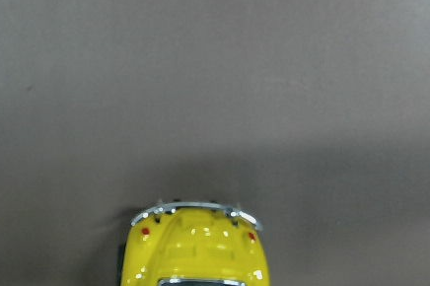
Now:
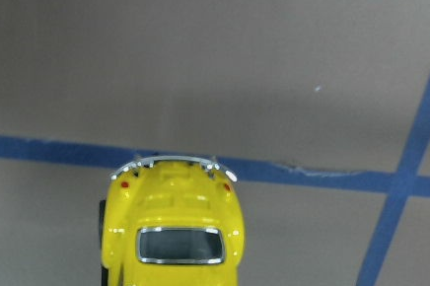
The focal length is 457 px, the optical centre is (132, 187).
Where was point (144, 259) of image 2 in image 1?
moved
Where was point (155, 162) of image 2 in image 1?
moved
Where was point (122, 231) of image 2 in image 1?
moved
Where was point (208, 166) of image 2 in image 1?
moved
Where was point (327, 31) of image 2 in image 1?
out of view
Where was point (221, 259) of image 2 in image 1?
moved
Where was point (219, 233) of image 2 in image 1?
moved
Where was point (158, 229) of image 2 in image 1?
moved
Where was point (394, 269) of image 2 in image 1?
out of view
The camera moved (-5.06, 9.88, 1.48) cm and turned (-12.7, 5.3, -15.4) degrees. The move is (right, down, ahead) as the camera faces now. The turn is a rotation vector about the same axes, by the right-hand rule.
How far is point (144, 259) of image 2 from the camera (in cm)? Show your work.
Match in image 1: it moved, so can't triangulate
Estimated depth ≈ 13.3 cm
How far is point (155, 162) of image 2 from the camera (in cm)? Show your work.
Match in image 1: it moved, so can't triangulate
Estimated depth ≈ 14.9 cm
